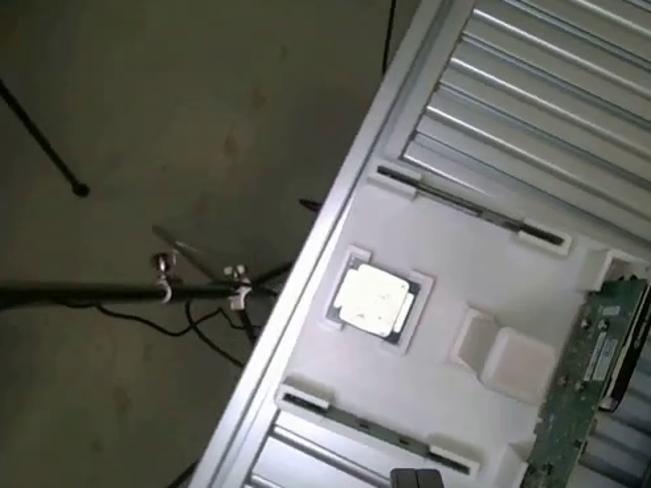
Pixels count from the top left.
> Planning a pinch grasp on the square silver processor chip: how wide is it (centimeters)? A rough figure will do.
5 cm.
